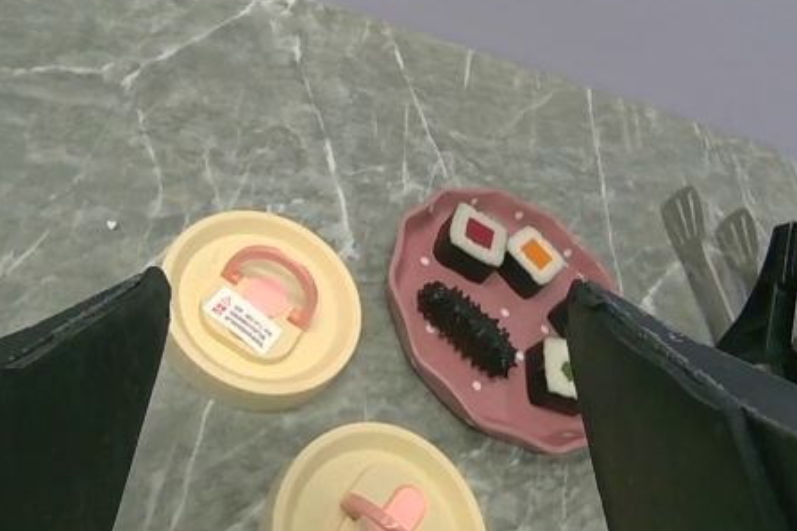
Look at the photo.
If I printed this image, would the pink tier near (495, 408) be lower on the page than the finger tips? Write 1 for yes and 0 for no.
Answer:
1.
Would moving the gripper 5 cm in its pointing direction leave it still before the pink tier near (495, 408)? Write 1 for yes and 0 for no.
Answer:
1
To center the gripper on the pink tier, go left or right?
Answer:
Right.
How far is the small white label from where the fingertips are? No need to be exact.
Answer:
24 cm.
